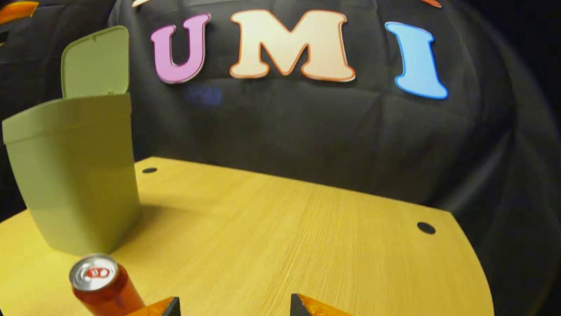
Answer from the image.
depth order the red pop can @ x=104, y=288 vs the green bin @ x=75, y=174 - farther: The green bin.
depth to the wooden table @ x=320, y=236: 15.3 in.
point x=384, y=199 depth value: 23.0 in.
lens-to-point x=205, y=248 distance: 12.6 in.
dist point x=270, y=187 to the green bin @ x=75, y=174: 18.1 in.
